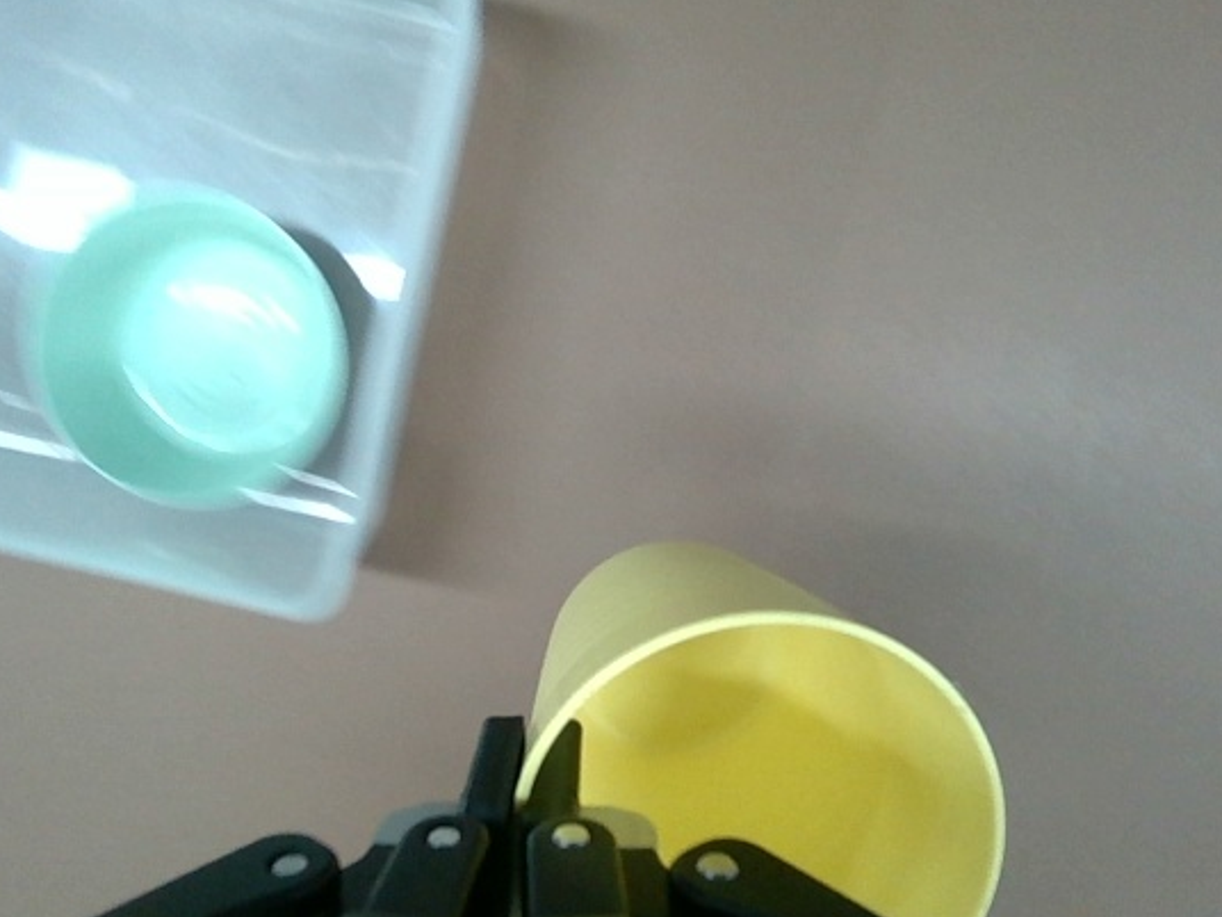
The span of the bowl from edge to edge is 5.0 inches.
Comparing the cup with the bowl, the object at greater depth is the bowl.
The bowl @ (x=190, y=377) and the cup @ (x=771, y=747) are 11.5 inches apart.
